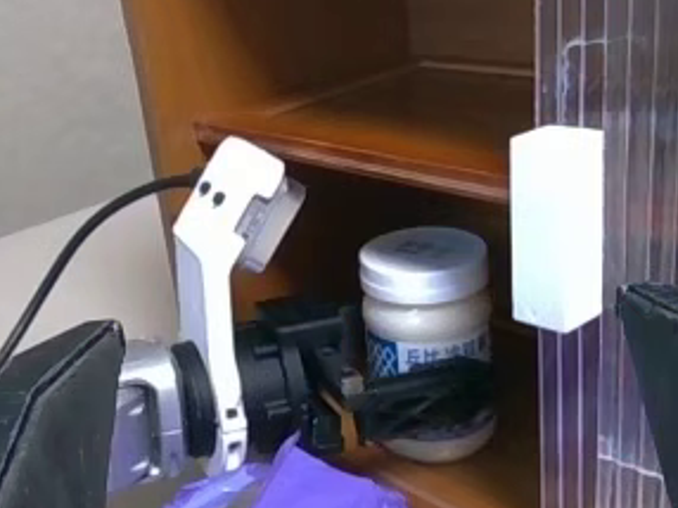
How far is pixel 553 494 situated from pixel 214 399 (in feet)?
0.384

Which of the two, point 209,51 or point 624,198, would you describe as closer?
point 624,198

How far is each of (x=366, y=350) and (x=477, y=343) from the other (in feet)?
0.144

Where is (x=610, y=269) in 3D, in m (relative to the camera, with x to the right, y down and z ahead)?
(0.075, 0.005, 0.269)

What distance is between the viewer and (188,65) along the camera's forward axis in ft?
1.317

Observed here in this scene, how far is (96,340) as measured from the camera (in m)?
0.103

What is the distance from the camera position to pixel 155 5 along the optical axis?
1.259 feet

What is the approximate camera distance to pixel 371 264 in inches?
14.38

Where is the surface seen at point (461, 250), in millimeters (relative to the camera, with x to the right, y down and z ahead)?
(47, -1, 371)

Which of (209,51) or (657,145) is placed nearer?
(657,145)

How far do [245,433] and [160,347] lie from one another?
0.043 m

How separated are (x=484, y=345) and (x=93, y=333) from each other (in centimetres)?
27.9

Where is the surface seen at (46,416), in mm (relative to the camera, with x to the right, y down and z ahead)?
(-28, 15, 86)

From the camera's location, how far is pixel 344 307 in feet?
1.194

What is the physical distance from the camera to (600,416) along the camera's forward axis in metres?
0.290

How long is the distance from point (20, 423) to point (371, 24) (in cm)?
42.5

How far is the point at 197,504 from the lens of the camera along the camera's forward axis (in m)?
0.268

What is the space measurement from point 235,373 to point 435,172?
9.8 cm

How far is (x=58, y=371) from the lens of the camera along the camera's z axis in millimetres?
93

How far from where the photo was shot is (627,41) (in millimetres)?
251
